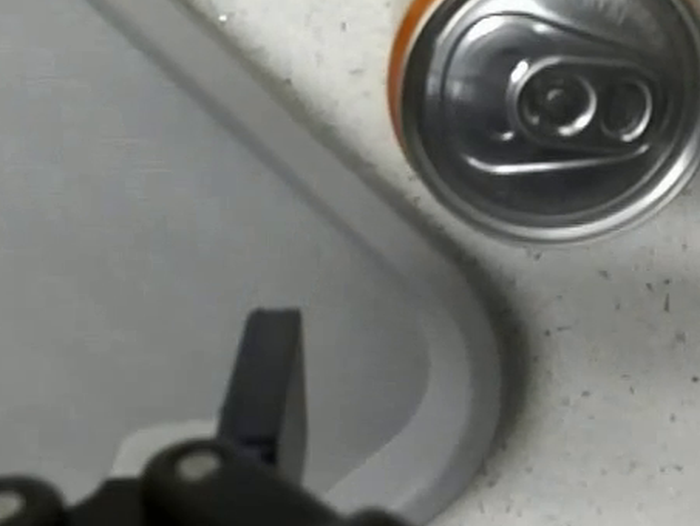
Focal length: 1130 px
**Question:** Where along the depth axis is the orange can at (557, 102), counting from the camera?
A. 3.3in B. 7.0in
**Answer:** B. 7.0in

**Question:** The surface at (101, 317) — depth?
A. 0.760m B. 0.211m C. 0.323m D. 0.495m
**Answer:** C. 0.323m

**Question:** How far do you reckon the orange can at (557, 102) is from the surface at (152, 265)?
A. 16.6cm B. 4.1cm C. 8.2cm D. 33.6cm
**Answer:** A. 16.6cm

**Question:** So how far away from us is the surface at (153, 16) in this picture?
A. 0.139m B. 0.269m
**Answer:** B. 0.269m

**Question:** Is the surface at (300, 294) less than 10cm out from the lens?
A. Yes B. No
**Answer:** B. No

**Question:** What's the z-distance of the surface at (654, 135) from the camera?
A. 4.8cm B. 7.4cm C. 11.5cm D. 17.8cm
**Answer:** D. 17.8cm

